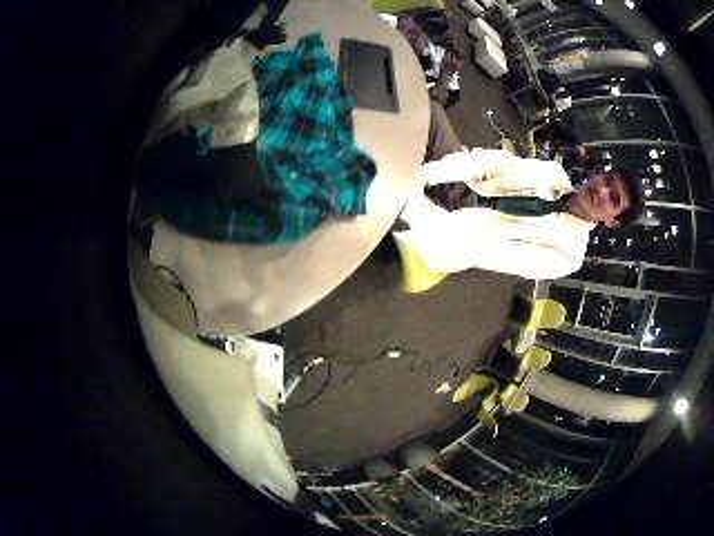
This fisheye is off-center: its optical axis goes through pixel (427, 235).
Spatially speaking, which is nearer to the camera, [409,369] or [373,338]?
[373,338]

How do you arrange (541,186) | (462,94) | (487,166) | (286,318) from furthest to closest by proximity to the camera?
(462,94) → (487,166) → (541,186) → (286,318)

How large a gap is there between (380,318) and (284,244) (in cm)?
106.7

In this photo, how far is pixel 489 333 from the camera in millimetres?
2007

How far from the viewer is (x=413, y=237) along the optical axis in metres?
0.637

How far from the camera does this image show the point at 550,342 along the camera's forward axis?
2.468 metres

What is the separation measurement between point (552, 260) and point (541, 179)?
286mm

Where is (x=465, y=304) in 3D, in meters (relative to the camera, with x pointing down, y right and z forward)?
(0.713, 0.385, 1.642)

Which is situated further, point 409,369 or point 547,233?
point 409,369

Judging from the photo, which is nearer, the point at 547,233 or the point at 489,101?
the point at 547,233

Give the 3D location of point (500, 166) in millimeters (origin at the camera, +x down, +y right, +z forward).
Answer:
(-271, 283, 591)

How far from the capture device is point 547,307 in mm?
2117

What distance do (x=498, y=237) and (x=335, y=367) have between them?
4.359 ft

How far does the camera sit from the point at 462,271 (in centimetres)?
159.4

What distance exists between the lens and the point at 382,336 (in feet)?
3.638

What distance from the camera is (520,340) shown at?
257.2cm

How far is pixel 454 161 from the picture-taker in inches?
22.78

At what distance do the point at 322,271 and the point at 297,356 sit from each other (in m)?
1.097

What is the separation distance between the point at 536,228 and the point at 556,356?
13.250 feet

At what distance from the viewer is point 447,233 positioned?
497 mm

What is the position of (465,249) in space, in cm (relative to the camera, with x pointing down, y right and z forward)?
(3.9, 11.2, 49.8)

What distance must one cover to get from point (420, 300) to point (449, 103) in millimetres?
1315

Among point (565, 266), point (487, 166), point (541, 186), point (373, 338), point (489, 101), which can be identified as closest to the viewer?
point (565, 266)
